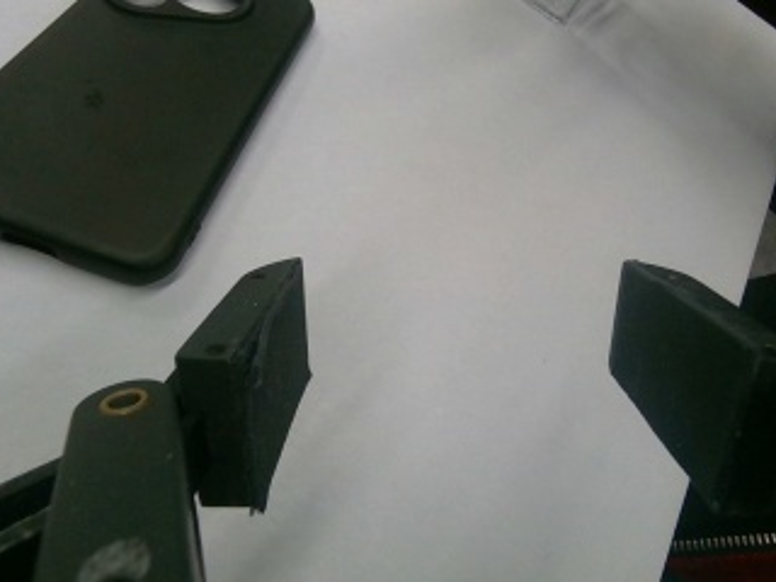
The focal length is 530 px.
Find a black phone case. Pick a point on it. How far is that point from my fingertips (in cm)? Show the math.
Where the fingertips would meet: pixel (455, 321), depth ≈ 11.2 cm
Black phone case: pixel (73, 163), depth ≈ 16.0 cm
Ahead = object depth − fingertip depth = 16.0 − 11.2 = 4.8 cm
Right of the fingertips ≈ -11.2 cm
Down from the fingertips ≈ -4.5 cm
Total distance = √(ahead² + right² + down²) = √(4.8² + (-11.2)² + (-4.5)²) = 13.0 cm
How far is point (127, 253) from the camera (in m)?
0.15
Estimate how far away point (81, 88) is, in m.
0.17
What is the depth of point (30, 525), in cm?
6.1
